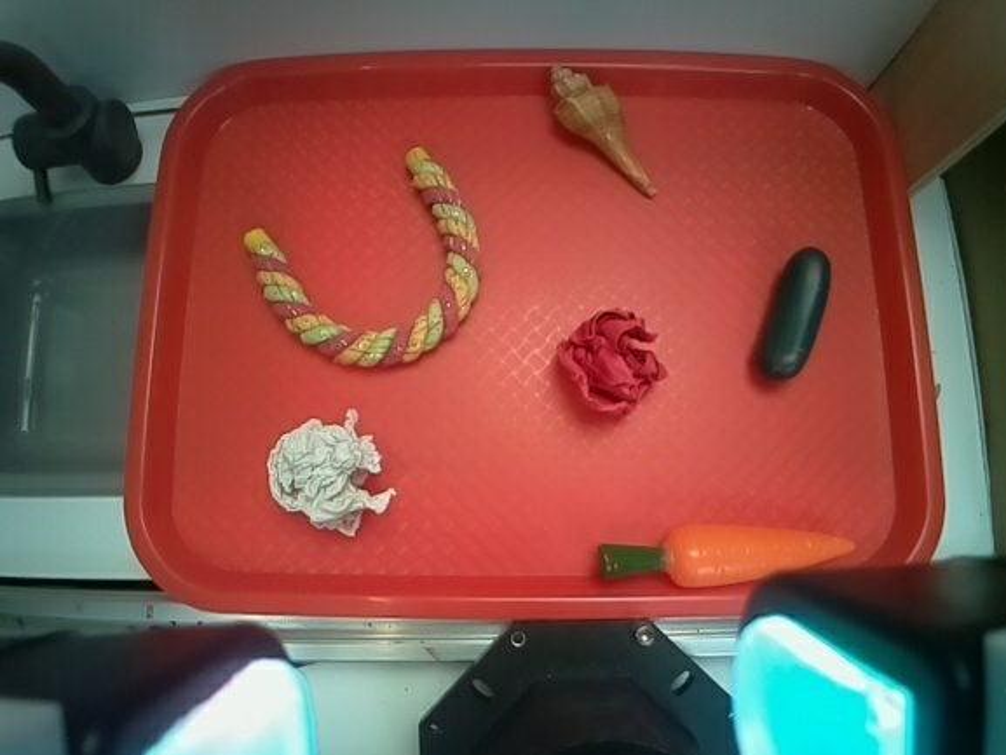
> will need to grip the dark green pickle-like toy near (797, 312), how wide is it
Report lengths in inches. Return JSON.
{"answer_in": 1.0}
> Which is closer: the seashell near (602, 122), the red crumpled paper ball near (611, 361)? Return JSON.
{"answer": "red crumpled paper ball"}
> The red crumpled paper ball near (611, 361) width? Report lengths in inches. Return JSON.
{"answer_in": 1.6}
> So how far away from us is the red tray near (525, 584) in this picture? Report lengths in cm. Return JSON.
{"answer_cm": 27.7}
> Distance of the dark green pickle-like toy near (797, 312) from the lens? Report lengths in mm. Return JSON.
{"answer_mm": 279}
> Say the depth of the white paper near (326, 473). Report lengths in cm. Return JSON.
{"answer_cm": 24.8}
